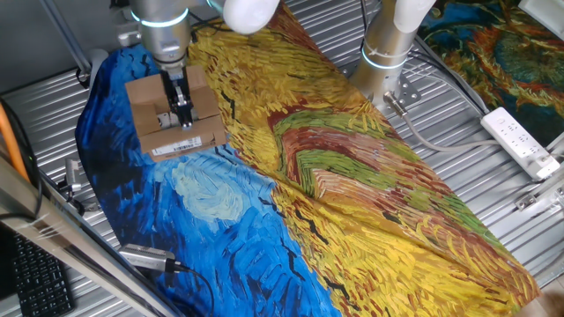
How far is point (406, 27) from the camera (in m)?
0.97
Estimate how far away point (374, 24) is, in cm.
101.9
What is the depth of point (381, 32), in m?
1.01
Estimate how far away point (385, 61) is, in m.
1.07
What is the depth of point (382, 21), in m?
0.99
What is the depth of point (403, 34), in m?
0.99
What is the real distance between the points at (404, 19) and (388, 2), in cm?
5.5
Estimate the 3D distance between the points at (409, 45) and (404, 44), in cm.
2.6
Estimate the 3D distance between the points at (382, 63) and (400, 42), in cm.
8.3
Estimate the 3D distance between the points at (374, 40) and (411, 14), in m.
0.13
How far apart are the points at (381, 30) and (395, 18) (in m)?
0.06
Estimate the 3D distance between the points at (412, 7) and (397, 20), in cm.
5.1
